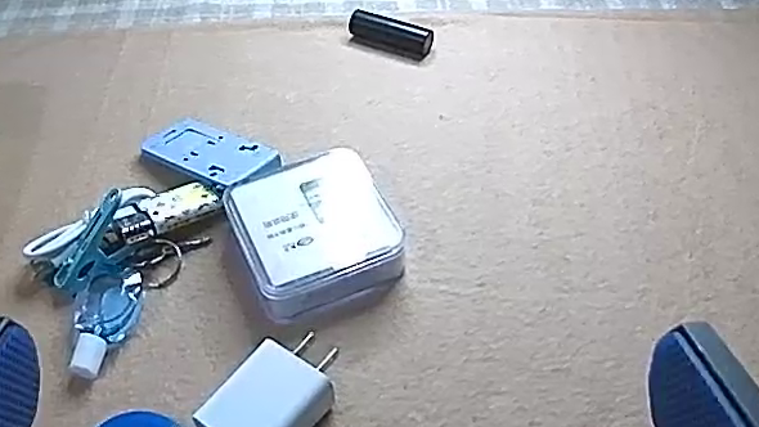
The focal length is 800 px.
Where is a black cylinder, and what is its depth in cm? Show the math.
Position in the image: (391, 34)
Edge pixels: (347, 23), (432, 48)
Span in the image = sqrt((432 - 347)^2 + (48 - 23)^2) = 89 px
Physical span: about 5.6 cm
Distance from the camera = focal length * physical span / span in the image = 800 * 5.6 / 89 = 50.3 cm
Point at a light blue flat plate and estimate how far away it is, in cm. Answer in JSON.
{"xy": [207, 149], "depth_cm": 41.4}
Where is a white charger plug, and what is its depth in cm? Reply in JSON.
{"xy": [263, 407], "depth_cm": 29.1}
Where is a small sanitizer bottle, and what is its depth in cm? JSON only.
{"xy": [102, 323], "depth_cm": 33.8}
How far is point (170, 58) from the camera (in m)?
0.50
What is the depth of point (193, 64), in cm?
49.3
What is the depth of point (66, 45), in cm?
51.6
